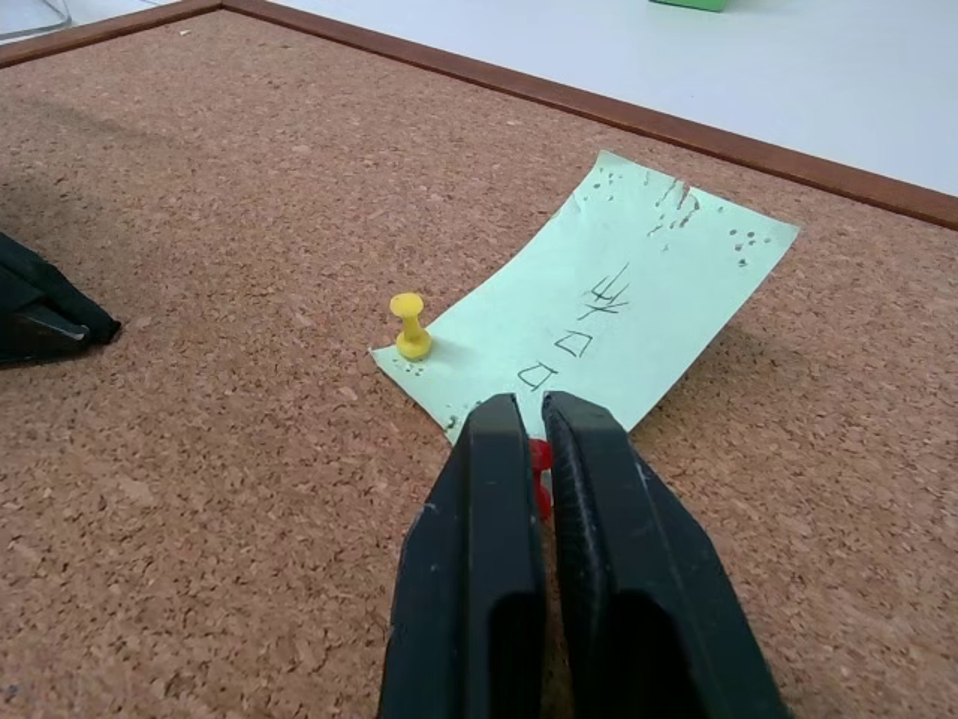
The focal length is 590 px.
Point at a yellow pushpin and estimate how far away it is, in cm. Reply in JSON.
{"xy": [413, 343], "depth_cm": 12.4}
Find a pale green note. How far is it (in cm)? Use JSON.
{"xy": [609, 303], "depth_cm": 12.4}
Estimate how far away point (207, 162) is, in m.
0.18
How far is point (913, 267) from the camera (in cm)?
15.7
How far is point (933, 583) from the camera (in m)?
0.10
